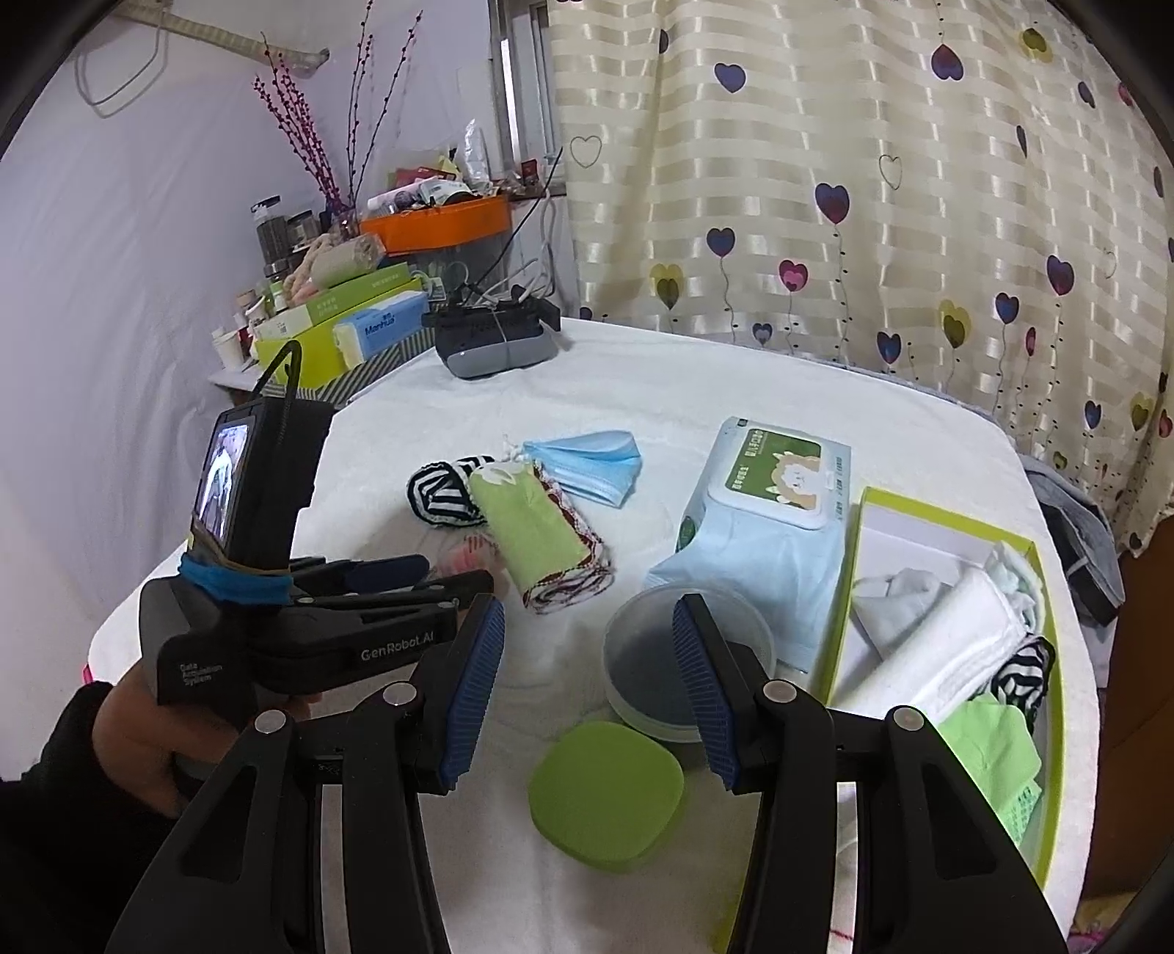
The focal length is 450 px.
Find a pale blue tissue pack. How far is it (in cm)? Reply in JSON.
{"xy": [764, 525], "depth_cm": 20.0}
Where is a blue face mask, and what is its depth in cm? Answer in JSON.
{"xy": [588, 465], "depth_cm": 31.5}
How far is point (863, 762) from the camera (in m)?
0.061
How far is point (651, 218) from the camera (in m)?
0.591
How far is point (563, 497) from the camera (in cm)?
27.6
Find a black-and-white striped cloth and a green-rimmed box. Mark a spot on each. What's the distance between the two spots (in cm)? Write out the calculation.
Black-and-white striped cloth: pixel (438, 488), depth ≈ 32.1 cm
Green-rimmed box: pixel (907, 531), depth ≈ 25.1 cm
Offset in the image plane ≈ 33.0 cm
Depth offset = 32.1 - 25.1 = 7.0 cm
Straight-line distance = √(offset in the image plane² + depth offset²) = √(33.0² + 7.0²) = 33.7 cm
